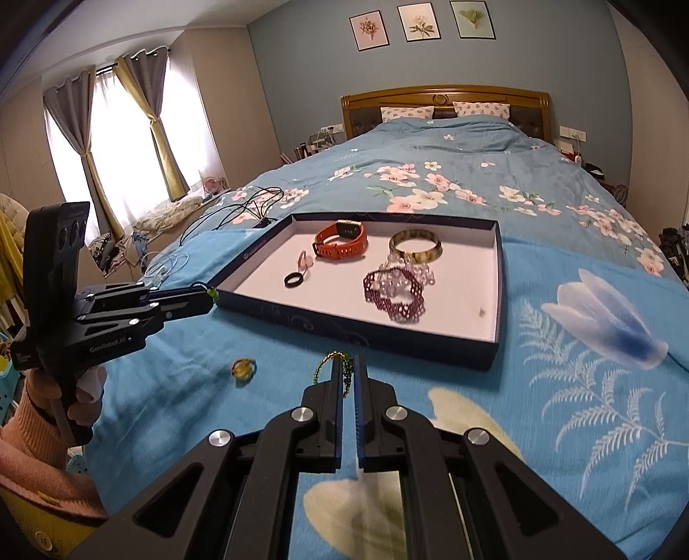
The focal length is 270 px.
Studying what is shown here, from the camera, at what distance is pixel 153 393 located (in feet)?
0.661

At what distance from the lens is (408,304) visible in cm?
23.1

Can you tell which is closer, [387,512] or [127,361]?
[387,512]

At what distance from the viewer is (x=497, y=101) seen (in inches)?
51.66

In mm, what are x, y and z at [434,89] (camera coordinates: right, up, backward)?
(703, 1653, -1526)

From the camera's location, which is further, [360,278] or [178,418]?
[360,278]

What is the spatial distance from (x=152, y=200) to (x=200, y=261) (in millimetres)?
2355

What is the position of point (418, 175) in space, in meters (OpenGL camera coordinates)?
(0.220, 0.372, -0.722)

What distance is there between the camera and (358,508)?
114 millimetres

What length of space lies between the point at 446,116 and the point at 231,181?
203.0 cm

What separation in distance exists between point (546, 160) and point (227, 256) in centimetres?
137.4

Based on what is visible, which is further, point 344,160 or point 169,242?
point 169,242

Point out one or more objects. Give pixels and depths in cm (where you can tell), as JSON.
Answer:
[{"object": "tray", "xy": [366, 332], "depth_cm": 19.3}, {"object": "yellow ring", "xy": [243, 368]}, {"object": "pink sleeve", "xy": [39, 431]}]

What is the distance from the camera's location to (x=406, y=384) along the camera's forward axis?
0.174 m

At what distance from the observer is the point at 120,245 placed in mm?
1499

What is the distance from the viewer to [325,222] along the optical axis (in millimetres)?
374

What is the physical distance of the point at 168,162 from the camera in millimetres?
1839

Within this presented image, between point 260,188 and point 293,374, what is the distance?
1.134 m
